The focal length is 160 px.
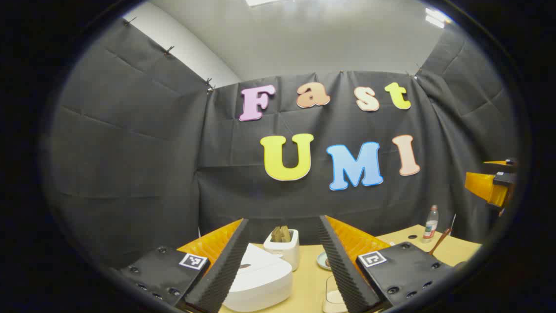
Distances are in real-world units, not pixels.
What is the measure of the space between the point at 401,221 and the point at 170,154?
1601 millimetres

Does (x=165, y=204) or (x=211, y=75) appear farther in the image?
(x=211, y=75)

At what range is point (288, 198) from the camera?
3.169 feet

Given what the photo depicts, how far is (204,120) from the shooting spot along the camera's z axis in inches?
50.52

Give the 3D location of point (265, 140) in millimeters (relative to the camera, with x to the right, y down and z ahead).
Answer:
(-90, -123, 1095)

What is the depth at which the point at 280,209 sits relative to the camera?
3.142 feet

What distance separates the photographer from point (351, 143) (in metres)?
0.932

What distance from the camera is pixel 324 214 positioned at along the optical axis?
34.96 inches

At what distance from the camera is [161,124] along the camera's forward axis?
2.717 feet

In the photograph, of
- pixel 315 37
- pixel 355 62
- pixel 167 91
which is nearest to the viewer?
pixel 167 91

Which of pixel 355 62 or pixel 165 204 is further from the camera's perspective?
pixel 355 62

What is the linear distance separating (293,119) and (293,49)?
199.0 centimetres

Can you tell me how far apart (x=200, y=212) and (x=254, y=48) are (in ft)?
9.242

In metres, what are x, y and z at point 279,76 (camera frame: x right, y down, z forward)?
(0.009, -0.819, 1.242)

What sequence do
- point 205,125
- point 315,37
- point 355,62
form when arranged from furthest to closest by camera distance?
point 355,62, point 315,37, point 205,125

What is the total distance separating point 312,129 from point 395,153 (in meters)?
0.598

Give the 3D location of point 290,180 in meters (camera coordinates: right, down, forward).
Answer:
(0.078, 0.173, 0.986)

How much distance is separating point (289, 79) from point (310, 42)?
1525mm

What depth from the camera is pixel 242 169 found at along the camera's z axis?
3.526 feet

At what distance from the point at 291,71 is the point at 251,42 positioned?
105.0 centimetres

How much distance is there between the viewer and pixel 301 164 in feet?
3.266

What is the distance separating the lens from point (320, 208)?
904 mm

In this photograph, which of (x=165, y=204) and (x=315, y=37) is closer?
(x=165, y=204)
